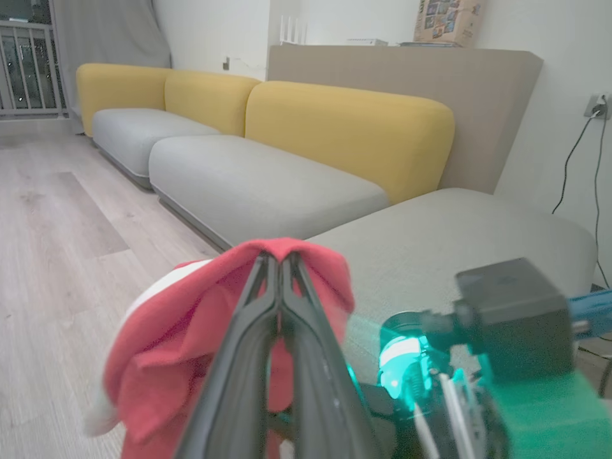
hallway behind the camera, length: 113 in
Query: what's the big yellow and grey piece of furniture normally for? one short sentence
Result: It's a sofa, used for sitting or lounging on.
Query: Who's closer to the camera, the seat at x=455, y=236 or the surface at x=26, y=21?
Result: seat at x=455, y=236
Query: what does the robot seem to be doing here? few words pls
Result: Picking up a red cloth item
Query: How far does the camera sit from the surface at x=357, y=153, in metres?
Result: 1.40
Query: distance from the sofa at x=327, y=121 to the seat at x=455, y=236, in metres?
Result: 0.90
Query: Tell me whether the sofa at x=327, y=121 is closer to the camera than the surface at x=368, y=285.
Result: No.
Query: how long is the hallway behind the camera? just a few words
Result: 113 in
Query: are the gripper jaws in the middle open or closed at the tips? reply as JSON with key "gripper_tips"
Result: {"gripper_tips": "closed"}
